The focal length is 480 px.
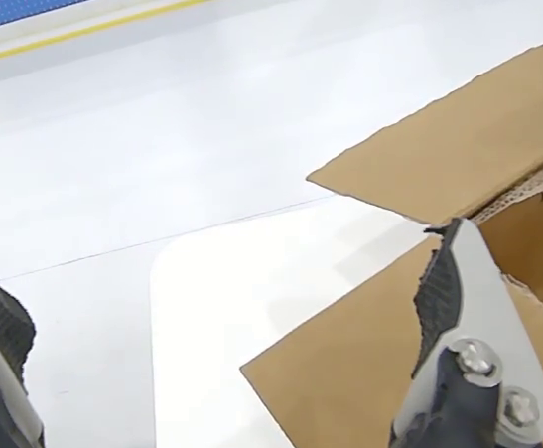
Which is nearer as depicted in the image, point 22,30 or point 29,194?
point 29,194

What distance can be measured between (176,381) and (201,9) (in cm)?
242.8

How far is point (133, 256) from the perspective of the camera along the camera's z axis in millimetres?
1341

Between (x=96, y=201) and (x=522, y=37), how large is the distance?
5.667 feet

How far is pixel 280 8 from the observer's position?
236.1cm

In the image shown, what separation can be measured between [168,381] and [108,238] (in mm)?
1029

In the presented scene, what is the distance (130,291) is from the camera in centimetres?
125.9

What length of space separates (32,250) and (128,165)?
44.6 centimetres

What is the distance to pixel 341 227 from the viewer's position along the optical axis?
0.56m

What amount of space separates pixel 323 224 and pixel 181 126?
4.269 feet

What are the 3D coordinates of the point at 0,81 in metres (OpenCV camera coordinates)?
(-1.363, -0.717, 2.194)

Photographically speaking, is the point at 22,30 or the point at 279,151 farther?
the point at 22,30

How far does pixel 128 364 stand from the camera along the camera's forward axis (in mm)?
1117

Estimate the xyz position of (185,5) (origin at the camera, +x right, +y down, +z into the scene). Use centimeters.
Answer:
(-47.2, -121.6, 254.4)

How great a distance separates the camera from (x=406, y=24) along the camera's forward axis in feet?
6.87

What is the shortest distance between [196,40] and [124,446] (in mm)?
1852

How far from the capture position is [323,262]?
535 millimetres

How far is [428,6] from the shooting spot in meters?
2.19

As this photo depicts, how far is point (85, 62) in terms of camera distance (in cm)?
222.2

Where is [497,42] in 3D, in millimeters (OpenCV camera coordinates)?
(874, -704, 1919)
